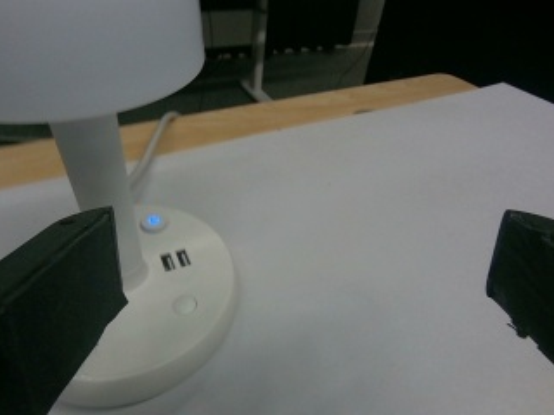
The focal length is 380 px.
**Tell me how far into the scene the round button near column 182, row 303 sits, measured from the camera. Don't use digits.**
One hundred eighty-three millimetres.

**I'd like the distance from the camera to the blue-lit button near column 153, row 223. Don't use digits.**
Two hundred eighteen millimetres.

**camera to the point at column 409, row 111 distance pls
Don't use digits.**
Four hundred fifty-five millimetres.

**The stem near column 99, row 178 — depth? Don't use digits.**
One hundred forty-two millimetres.

